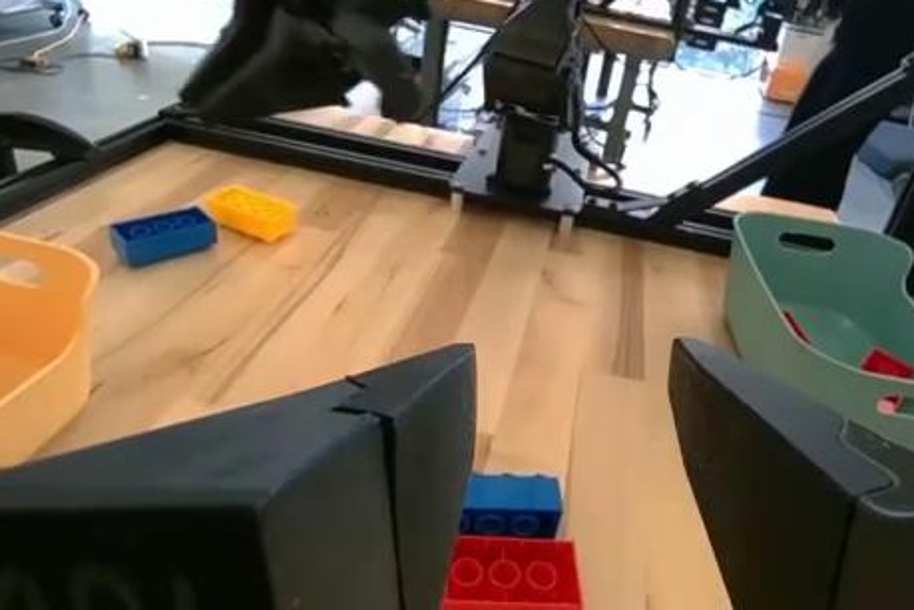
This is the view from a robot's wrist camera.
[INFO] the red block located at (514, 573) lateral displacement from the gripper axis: 1 centimetre to the left
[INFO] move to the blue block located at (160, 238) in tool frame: 27 centimetres to the left; 9 centimetres down; 34 centimetres forward
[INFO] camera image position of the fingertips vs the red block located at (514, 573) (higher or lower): higher
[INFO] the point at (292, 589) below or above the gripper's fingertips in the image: below
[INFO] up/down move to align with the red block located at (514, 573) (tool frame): 16 centimetres down
